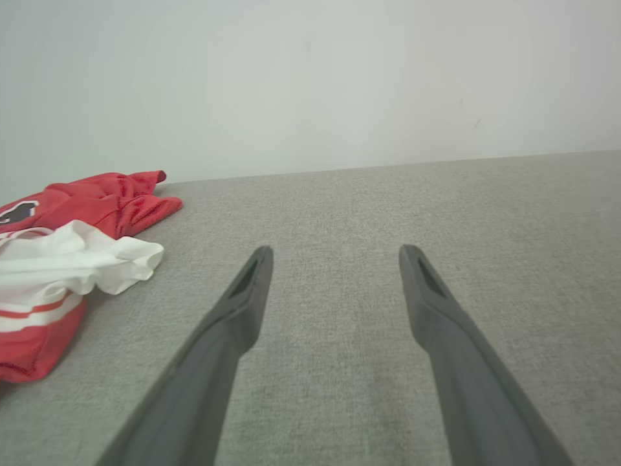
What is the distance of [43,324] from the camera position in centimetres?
17.4

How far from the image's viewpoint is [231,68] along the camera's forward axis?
480mm

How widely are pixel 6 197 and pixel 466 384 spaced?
80.6 cm

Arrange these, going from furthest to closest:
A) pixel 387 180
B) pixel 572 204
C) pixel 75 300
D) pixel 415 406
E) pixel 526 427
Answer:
pixel 387 180 > pixel 572 204 > pixel 75 300 > pixel 415 406 > pixel 526 427

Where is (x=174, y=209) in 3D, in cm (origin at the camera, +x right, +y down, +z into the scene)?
(-13.4, -2.3, 32.1)

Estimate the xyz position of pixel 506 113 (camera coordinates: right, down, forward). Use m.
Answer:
(0.322, -0.196, 0.493)

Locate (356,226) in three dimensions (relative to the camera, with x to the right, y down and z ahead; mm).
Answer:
(38, -5, 253)

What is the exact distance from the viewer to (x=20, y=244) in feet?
0.769

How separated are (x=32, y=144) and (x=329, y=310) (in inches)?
24.80

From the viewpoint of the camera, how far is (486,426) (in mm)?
54

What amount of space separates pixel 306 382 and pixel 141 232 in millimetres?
221

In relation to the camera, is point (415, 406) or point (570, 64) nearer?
point (415, 406)

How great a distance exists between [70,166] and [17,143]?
87mm

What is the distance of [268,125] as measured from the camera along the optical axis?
20.46 inches

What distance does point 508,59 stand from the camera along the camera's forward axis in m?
0.454

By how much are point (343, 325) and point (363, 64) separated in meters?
0.425

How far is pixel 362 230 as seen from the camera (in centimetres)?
24.7

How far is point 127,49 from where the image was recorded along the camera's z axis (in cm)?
47.2

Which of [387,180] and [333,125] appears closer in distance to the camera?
[387,180]

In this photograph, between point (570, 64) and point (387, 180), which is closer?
point (387, 180)

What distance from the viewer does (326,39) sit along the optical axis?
0.455m

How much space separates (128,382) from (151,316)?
44 millimetres

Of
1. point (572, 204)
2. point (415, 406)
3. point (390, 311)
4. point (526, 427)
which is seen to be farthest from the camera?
point (572, 204)
